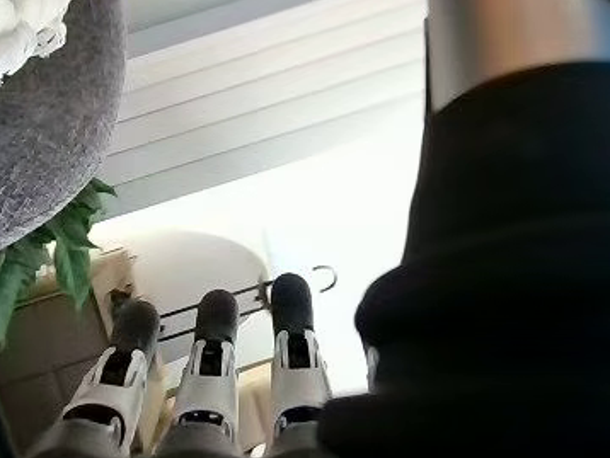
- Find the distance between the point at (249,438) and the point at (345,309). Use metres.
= 0.55
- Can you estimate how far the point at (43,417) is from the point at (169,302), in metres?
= 0.51
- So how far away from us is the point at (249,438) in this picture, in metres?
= 1.84
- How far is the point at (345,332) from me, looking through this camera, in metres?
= 1.79
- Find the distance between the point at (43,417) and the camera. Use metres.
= 1.40
